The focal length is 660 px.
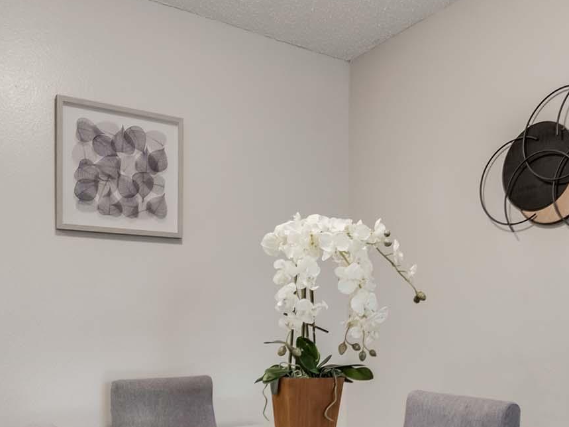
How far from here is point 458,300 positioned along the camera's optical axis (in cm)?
271

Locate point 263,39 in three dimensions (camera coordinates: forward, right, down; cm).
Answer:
(328, -8, -77)

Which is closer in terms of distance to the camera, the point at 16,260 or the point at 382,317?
the point at 382,317

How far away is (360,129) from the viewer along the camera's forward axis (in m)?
3.41

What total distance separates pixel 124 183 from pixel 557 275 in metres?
1.71

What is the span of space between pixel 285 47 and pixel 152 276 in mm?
1304

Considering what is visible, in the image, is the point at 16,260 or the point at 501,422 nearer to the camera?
the point at 501,422

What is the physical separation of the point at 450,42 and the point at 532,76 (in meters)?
0.50

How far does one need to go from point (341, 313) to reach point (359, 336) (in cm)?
167

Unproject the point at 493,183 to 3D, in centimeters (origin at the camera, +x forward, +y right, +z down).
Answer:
(261, 83, -10)

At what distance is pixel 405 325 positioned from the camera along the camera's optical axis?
2.96 m

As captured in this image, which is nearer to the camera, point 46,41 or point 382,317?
point 382,317

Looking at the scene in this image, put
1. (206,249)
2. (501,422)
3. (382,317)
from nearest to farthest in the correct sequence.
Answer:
(382,317) → (501,422) → (206,249)

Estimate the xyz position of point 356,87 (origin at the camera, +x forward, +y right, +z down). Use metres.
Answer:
(3.48, 0.37, -0.60)

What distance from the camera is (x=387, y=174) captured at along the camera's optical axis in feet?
10.5

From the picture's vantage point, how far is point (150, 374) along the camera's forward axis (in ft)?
8.89

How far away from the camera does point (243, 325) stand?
9.72 feet

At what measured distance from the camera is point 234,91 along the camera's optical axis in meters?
3.14

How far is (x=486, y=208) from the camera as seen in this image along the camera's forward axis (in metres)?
2.63

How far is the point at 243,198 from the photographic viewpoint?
10.1 feet

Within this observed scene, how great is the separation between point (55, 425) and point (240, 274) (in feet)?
3.32

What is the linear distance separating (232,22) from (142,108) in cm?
61

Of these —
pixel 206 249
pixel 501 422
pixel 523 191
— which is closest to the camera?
pixel 501 422
